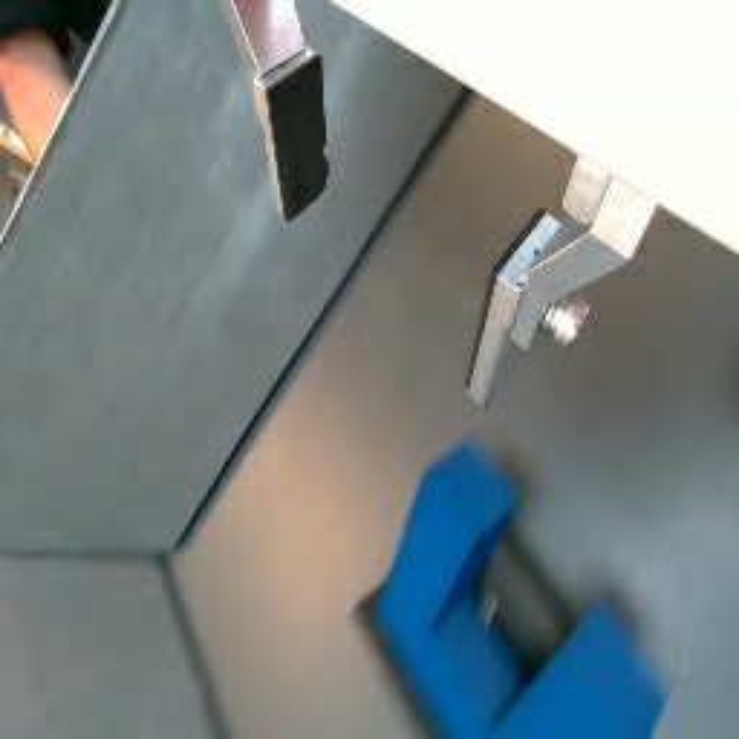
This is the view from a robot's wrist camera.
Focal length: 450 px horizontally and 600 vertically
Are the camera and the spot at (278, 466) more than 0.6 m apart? nope
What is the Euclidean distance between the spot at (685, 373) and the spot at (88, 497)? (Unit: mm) 422
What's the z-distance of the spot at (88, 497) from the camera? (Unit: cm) 36.6
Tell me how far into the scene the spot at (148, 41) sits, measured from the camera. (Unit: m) 0.305
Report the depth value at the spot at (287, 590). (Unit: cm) 32.4
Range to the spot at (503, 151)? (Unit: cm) 30.2
